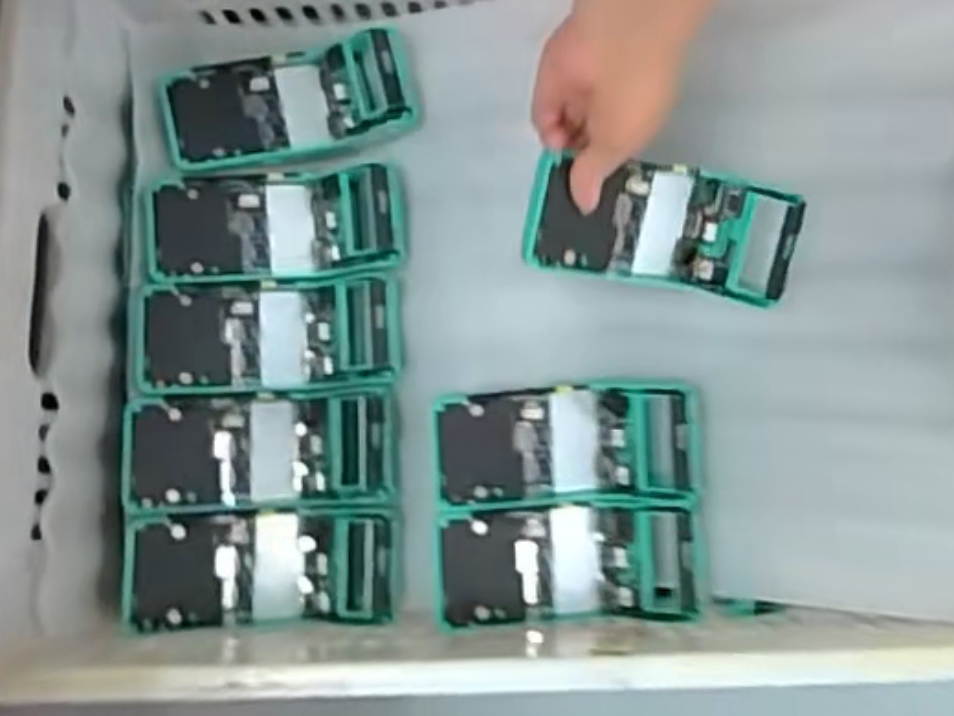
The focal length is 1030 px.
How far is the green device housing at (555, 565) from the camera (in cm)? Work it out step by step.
Opposite edges: (438, 568), (700, 558)
Actual size ≈ 17.0 cm
Size in the image = √((700 − 438)² + (568 − 558)²) = 262 px
Distance = focal length × actual size / size in the image = 1030 × 17.0 / 262 = 66.8 cm
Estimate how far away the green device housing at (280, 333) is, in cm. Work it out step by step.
Opposite edges: (126, 345), (401, 328)
Actual size ≈ 19.0 cm
Size in the image = √((401 − 126)² + (345 − 328)²) = 276 px
Distance = focal length × actual size / size in the image = 1030 × 19.0 / 276 = 70.9 cm
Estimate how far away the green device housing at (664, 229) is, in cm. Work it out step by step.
Opposite edges: (528, 201), (796, 250)
Actual size ≈ 16.8 cm
Size in the image = √((796 − 528)² + (250 − 201)²) = 272 px
Distance = focal length × actual size / size in the image = 1030 × 16.8 / 272 = 63.6 cm
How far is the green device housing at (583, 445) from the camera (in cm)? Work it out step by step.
Opposite edges: (434, 448), (699, 436)
Actual size ≈ 17.4 cm
Size in the image = √((699 − 434)² + (448 − 436)²) = 265 px
Distance = focal length × actual size / size in the image = 1030 × 17.4 / 265 = 67.6 cm
